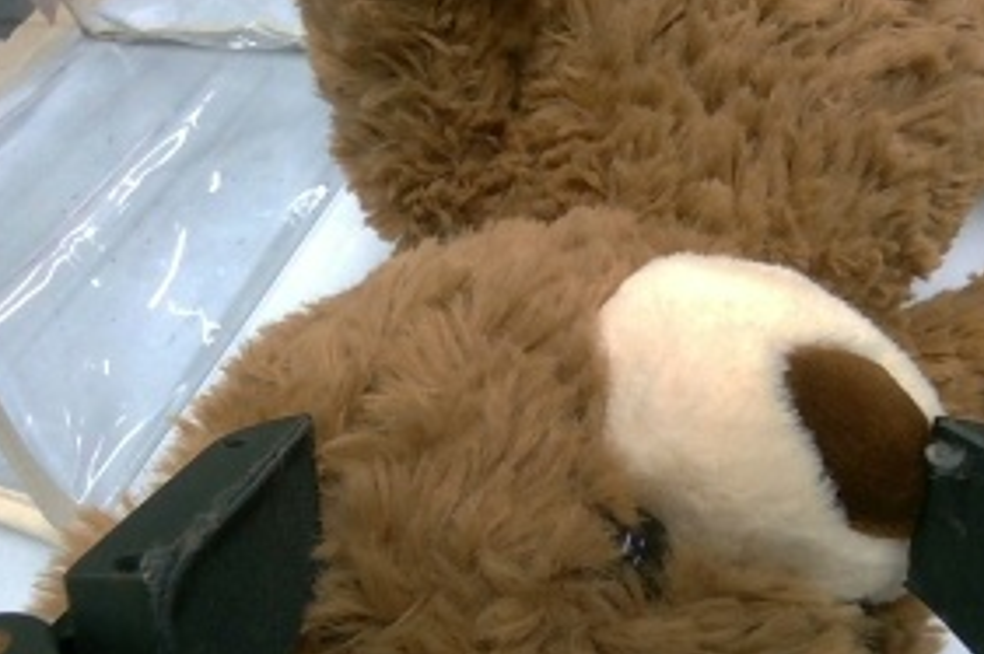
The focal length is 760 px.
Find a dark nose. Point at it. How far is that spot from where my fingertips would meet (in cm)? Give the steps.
Where the fingertips would meet: pixel (615, 456), depth: about 11.4 cm
Dark nose: pixel (863, 428), depth: about 8.7 cm
Forward = object depth - fingertip depth = 8.7 - 11.4 = -2.7 cm
Right of the fingertips: about 2.6 cm
Down from the fingertips: about -0.5 cm
Straight-line distance = sqrt(forward^2 + right^2 + down^2) = sqrt((-2.7)^2 + 2.6^2 + (-0.5)^2) = 3.8 cm
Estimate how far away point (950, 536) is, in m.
0.09
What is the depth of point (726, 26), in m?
0.15
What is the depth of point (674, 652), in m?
0.08
